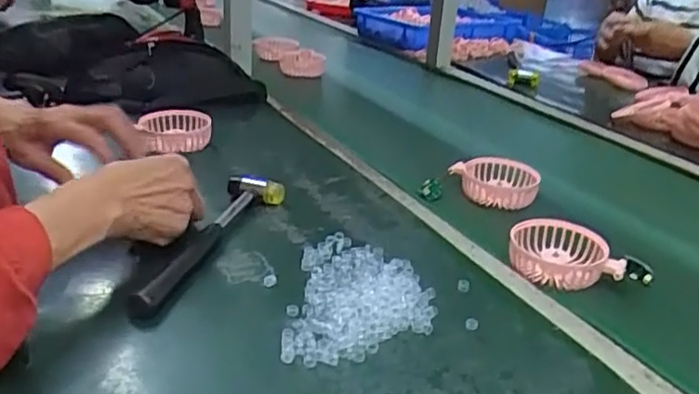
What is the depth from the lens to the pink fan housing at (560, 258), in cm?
62.3
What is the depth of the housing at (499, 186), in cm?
77.8
